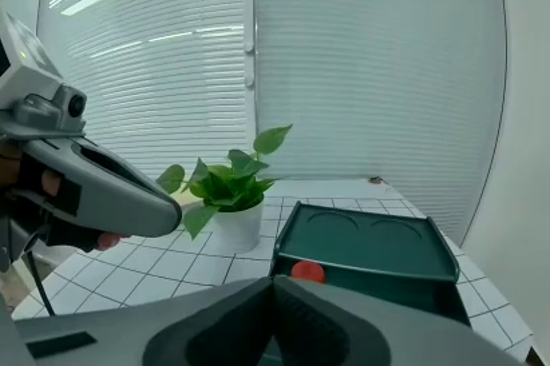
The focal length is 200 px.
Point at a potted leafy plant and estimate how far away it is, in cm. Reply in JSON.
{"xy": [232, 193], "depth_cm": 32.0}
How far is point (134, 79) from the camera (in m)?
0.618
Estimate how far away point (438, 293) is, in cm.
19.7
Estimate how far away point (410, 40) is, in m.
0.542
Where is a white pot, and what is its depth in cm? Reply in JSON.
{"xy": [237, 229], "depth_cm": 32.9}
